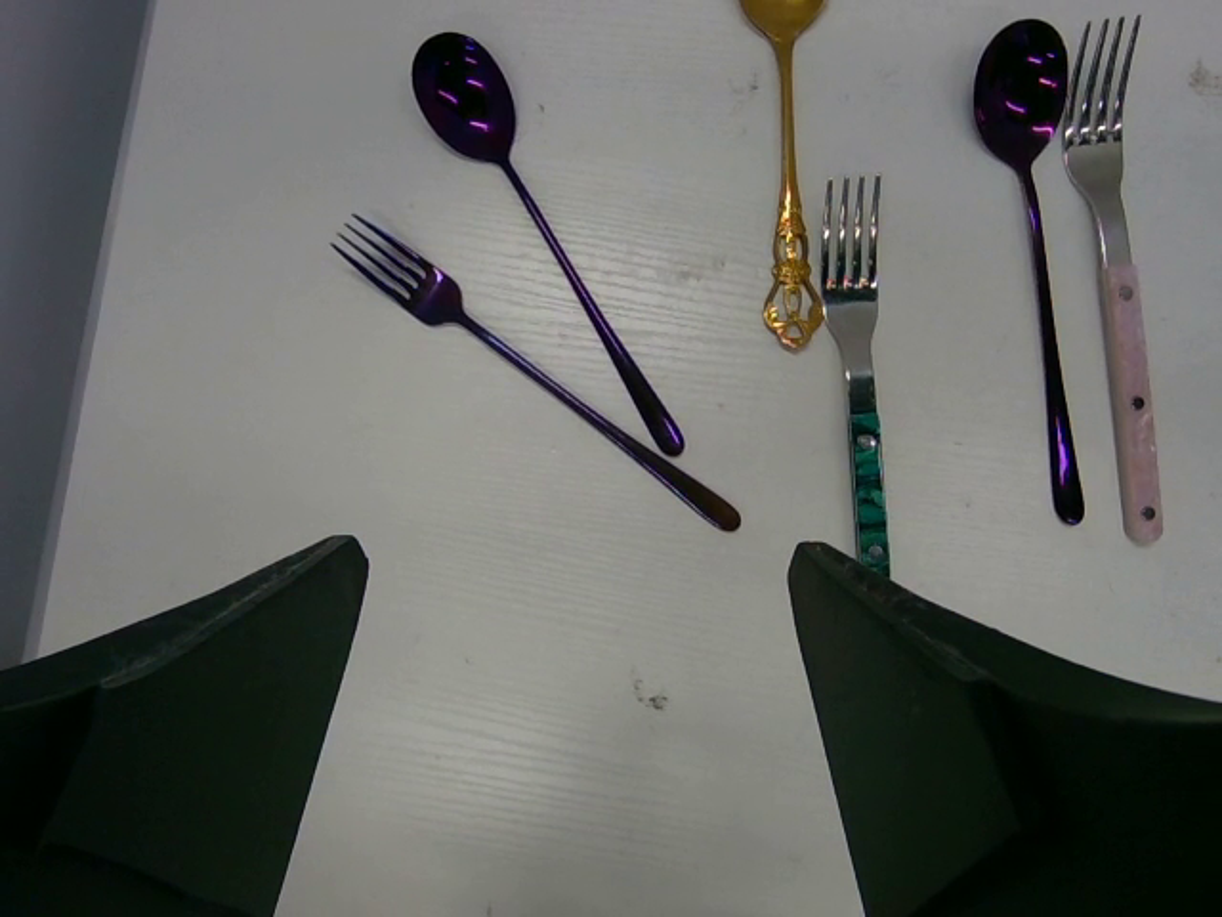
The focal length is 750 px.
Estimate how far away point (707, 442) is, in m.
0.324
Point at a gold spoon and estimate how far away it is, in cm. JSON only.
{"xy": [791, 258], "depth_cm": 32.4}
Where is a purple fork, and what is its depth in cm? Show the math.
Pixel: (401, 272)
Opposite edges: (351, 237), (740, 523)
Apparent size = √((740 − 351)² + (523 − 237)²) = 483 px
True size ≈ 21.7 cm
Depth = focal length × true size / apparent size = 750 × 21.7 / 483 = 33.7 cm
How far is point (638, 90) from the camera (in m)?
0.334
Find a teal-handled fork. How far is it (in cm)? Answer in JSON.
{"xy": [850, 237], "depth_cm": 32.4}
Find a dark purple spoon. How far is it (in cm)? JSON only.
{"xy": [464, 96], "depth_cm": 31.8}
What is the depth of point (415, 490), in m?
0.332
